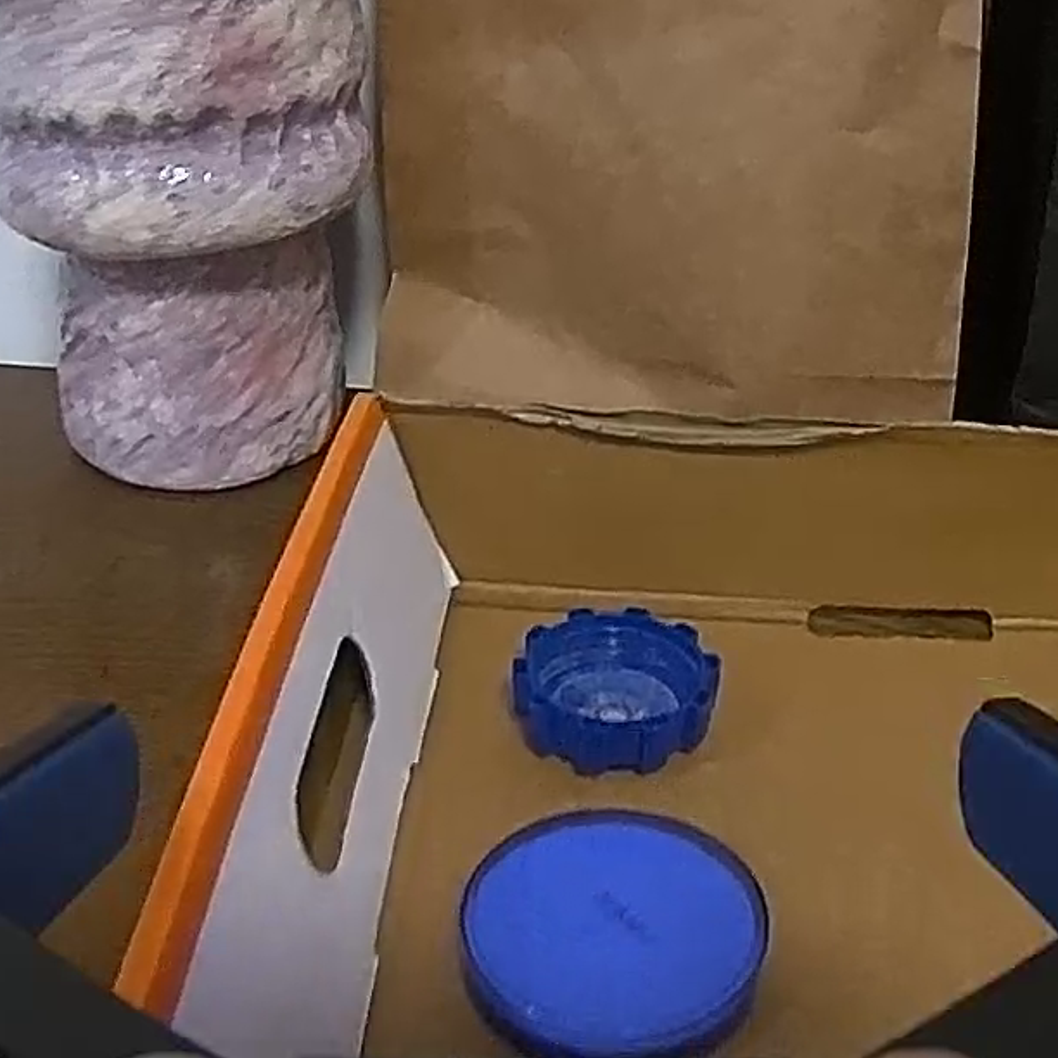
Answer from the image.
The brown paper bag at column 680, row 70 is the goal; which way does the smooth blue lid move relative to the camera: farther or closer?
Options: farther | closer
farther
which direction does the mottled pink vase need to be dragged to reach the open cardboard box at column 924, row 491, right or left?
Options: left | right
right
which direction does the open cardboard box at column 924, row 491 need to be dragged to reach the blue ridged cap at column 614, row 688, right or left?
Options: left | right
left
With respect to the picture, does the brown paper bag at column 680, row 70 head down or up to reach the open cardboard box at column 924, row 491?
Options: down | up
down
